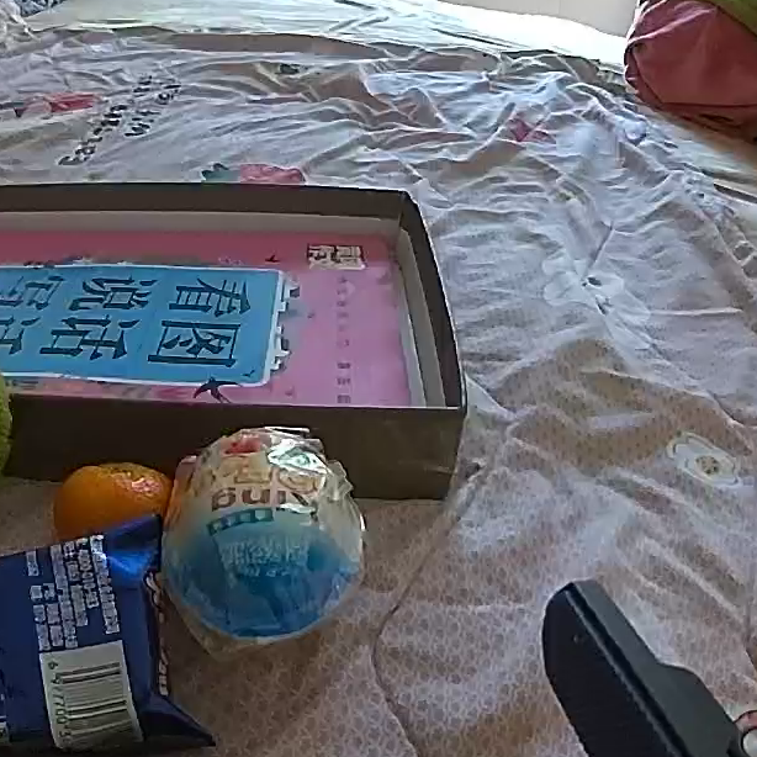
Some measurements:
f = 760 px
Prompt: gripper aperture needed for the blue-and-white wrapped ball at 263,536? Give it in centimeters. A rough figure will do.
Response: 5 centimeters wide.

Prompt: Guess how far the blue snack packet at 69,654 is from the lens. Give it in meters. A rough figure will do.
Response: Around 0.18 meters.

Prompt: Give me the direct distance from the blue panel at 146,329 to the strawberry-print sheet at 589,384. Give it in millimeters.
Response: About 204 millimeters, straight-line.

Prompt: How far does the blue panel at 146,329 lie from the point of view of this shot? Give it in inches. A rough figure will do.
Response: The camera is 14 inches from the blue panel at 146,329.

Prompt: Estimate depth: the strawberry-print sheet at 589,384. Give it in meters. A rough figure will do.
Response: 0.32 meters, roughly.

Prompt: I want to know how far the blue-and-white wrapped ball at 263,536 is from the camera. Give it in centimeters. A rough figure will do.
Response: The depth is 18 centimeters.

